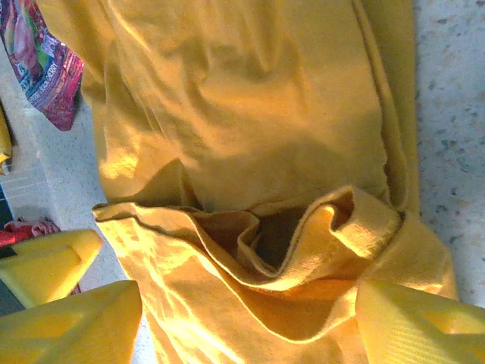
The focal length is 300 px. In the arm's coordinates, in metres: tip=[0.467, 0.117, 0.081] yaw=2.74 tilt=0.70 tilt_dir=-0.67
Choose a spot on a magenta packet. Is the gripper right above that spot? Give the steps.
Magenta packet: pixel (38, 61)
Where the gripper would land: (282, 268)
Gap right in the image ≈ -0.255 m
Gap up in the image ≈ 0.092 m
Image right, in the arm's axes = (cos(yaw), sin(yaw)) = (cos(2.74), sin(2.74)) = (-0.920, 0.391)
Image up, in the arm's axes = (-sin(yaw), cos(yaw)) = (-0.391, -0.920)
Move = gap right × image right + gap up × image up = -0.255 × (-0.920, 0.391) + 0.092 × (-0.391, -0.920) = (0.199, -0.184) m
Goal = tip + move = (0.467, 0.117) + (0.199, -0.184) = (0.666, -0.067) m
Distance to move = √(0.199² + (-0.184)²) = 0.271 m
Lined up (within 0.02 m)? 0.271 ≥ 0.02, so no
